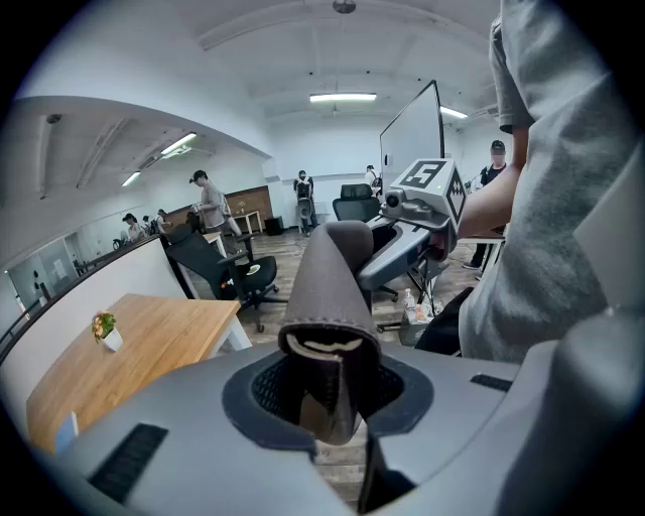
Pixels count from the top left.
### Which has the lower depth value, the spot at (255, 270) or the spot at (295, 219)?
a. the spot at (295, 219)
b. the spot at (255, 270)
b

### How much deeper does the spot at (309, 162) sit in the image than the spot at (366, 195)?
a. 2.12 meters
b. 4.16 meters
a

### Compute the depth of the spot at (273, 263) in camera coordinates.
a. 3.06 meters
b. 0.71 meters
c. 1.48 meters
d. 6.33 meters
c

### Please tell me the depth of the spot at (282, 125) as seen from the camera.
a. 3.21 meters
b. 1.61 meters
a

### i need the depth for the spot at (247, 264)
a. 1.51 meters
b. 0.83 meters
a

### Could you tell me how far apart the spot at (255, 270) and the spot at (282, 125) really are?
a. 1.20 meters
b. 2.22 meters
c. 4.09 meters
c

### How much distance lies between the spot at (366, 195) and the spot at (247, 264), point to point?
a. 1.46 meters
b. 0.85 meters
a

### How far do you reckon the spot at (309, 162) is from the spot at (273, 263)?
a. 1.56 meters
b. 3.39 meters
c. 0.71 meters
b

